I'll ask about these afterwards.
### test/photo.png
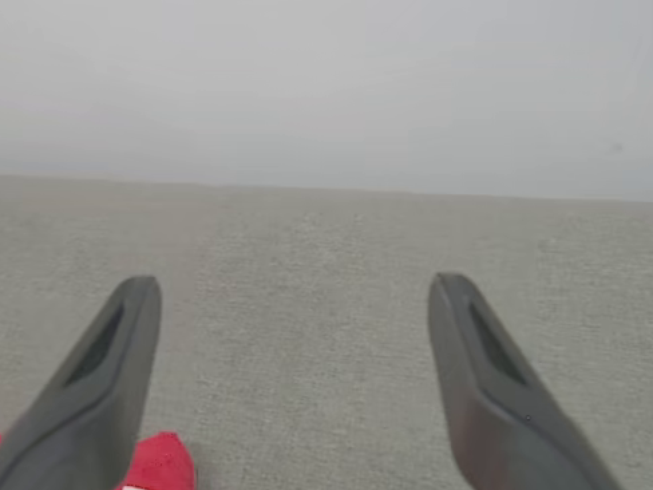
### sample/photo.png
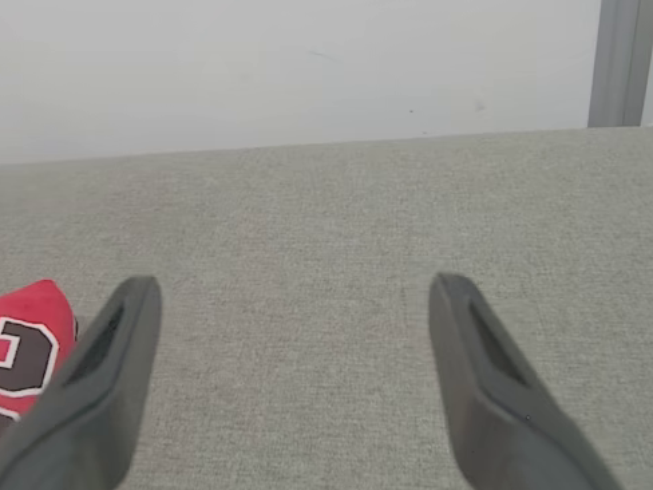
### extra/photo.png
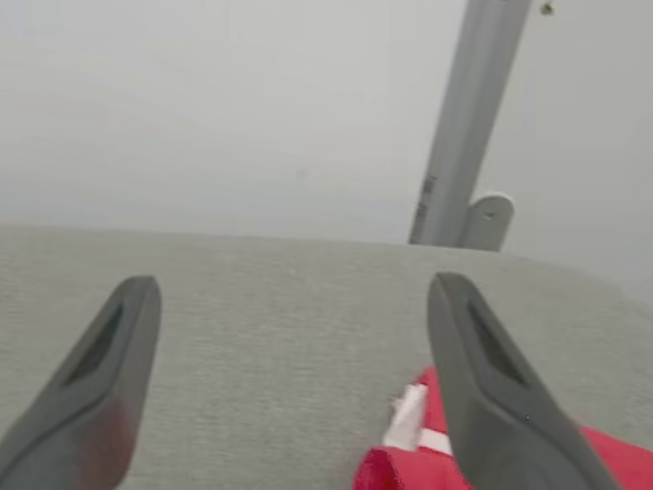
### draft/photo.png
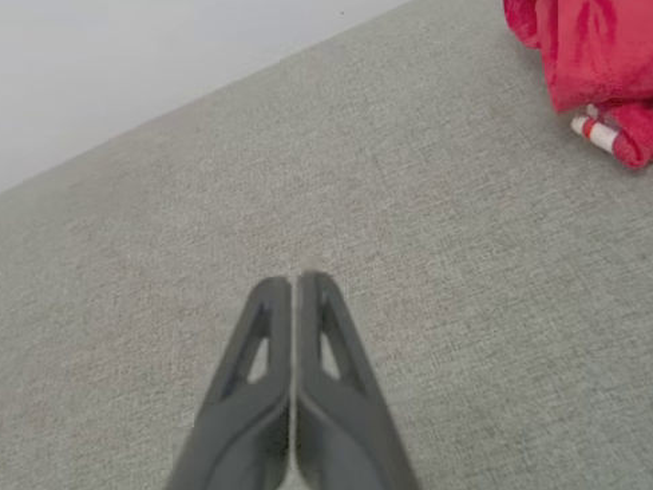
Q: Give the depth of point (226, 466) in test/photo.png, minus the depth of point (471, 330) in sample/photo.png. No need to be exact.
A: 8 inches
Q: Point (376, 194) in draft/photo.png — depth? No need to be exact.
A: 11 inches
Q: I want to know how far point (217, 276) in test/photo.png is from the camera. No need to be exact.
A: 16 inches
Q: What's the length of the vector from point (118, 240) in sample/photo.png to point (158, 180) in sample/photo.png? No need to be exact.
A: 3 inches
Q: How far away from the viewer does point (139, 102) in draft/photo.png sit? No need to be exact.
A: 25 inches
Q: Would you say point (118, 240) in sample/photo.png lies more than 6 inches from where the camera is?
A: Yes
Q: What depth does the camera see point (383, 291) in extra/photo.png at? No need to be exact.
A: 15 inches
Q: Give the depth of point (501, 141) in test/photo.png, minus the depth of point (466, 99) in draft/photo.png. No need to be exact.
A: 12 inches
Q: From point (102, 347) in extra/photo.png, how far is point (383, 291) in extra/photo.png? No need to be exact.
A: 12 inches
